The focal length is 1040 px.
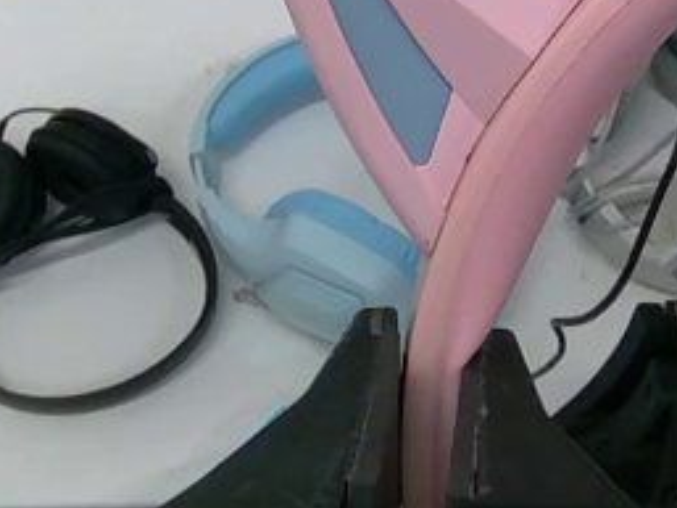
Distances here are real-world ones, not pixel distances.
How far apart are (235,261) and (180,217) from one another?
0.06 m

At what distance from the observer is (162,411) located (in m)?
0.59

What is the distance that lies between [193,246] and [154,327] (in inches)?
2.04

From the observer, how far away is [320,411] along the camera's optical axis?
107 millimetres

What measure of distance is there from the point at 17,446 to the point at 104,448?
1.74 inches

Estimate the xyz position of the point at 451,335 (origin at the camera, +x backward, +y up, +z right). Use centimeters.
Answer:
(-12.4, -1.0, 1.4)

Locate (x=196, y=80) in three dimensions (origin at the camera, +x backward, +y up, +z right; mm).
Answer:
(-694, 114, -91)

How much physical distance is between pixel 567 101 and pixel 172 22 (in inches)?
24.60

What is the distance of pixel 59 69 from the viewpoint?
2.255ft

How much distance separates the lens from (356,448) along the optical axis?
3.78 inches

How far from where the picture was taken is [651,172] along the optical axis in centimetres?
69.6

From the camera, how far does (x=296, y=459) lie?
0.10 m

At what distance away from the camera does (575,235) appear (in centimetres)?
66.9

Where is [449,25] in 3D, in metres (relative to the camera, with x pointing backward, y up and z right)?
(-0.122, 0.027, 0.013)

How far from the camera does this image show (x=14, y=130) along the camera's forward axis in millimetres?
659

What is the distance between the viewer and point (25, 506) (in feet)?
1.86

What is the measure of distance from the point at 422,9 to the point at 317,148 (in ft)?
1.84

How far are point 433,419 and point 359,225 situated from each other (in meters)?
0.42
